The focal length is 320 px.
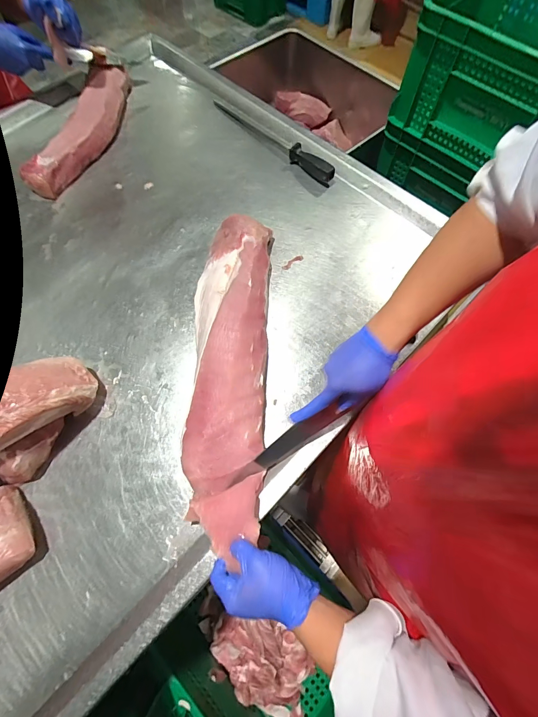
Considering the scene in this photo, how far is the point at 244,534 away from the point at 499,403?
0.352 metres

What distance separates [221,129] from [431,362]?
849 mm

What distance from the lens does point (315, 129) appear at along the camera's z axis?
1.454 metres

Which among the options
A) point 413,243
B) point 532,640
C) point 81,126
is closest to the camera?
point 532,640

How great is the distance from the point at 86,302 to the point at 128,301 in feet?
0.276

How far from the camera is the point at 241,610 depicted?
0.360 m

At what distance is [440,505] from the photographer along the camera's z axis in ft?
0.721

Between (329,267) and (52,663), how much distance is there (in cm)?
78.0

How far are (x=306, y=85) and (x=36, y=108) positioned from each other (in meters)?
1.055

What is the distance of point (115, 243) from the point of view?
0.713 m

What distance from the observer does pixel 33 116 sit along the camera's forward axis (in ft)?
2.720

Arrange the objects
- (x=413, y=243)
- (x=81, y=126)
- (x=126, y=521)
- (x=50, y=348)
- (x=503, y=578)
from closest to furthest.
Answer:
(x=503, y=578), (x=126, y=521), (x=50, y=348), (x=413, y=243), (x=81, y=126)

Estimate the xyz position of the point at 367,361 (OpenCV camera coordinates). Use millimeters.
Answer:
(127, 5, 410)

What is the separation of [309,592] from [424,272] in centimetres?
39.7

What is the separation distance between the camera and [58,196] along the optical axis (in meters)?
0.770

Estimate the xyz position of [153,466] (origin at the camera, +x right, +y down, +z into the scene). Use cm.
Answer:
(-19.2, 18.1, 53.0)

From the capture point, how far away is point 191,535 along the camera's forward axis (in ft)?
1.600

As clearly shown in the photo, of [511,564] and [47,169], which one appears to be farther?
[47,169]

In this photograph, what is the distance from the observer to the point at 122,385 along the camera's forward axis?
0.588 meters

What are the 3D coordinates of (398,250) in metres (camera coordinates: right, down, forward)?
(0.275, -0.230, 0.680)

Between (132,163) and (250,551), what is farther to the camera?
(132,163)

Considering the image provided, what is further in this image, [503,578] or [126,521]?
[126,521]

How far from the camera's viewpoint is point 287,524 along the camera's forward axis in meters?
1.298
